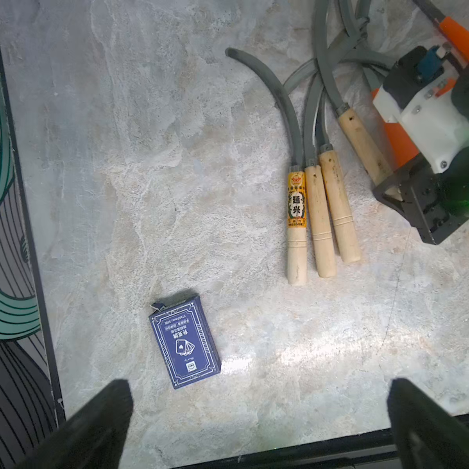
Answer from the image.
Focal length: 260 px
(1) From the wrist camera, does the blue playing-card box at pixel (x=178, y=323) show up left or right of the gripper?
Solution: left
(2) From the wrist camera, does the labelled wooden-handled sickle at pixel (x=295, y=206) show up left or right of the gripper?
Solution: right
(3) How far forward is the blue playing-card box at pixel (x=178, y=323), measured from the fingertips along where the gripper points? Report lengths in inches.
Solution: 7.0
(4) How far is the labelled wooden-handled sickle at pixel (x=295, y=206) beyond where the jaws currently end, along the gripper axis? Report lengths in inches.
Solution: 9.3
